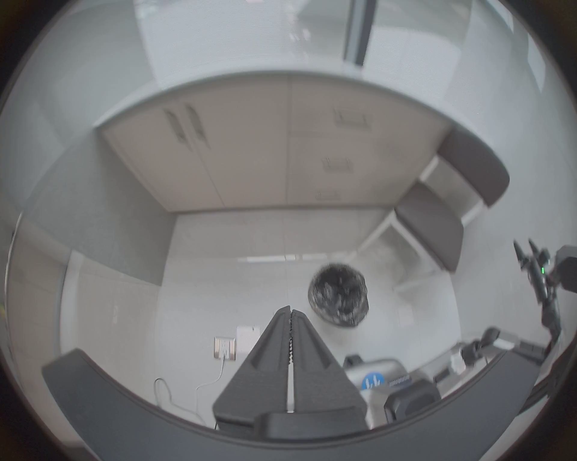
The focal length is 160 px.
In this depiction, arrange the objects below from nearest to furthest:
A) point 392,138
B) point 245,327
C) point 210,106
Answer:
1. point 210,106
2. point 392,138
3. point 245,327

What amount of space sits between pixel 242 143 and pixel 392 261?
1093 mm

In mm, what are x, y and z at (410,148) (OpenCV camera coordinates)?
(575, -387, 552)

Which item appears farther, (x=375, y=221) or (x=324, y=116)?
(x=375, y=221)

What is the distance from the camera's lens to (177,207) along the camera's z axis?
84.2 centimetres

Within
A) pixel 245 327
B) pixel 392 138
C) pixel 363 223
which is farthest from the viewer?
pixel 363 223

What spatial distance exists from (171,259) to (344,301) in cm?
105.0

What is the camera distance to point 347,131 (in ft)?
1.682

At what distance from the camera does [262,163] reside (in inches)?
25.12

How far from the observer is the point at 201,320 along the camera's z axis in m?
0.698

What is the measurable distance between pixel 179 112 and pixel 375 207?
4.258ft

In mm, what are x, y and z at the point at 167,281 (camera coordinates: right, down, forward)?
(-746, 311, 782)

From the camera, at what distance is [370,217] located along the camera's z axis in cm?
105.8

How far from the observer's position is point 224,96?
373 mm

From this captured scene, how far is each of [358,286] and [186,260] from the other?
3.183 feet

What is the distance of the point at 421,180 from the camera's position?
2.165ft

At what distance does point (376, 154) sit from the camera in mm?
600

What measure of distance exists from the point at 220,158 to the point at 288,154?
0.292 meters

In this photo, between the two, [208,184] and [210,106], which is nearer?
[210,106]

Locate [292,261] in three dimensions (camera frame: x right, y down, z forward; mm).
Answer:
(25, 174, 889)

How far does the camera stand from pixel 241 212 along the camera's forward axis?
1.037 meters

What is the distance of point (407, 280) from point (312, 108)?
1100 millimetres
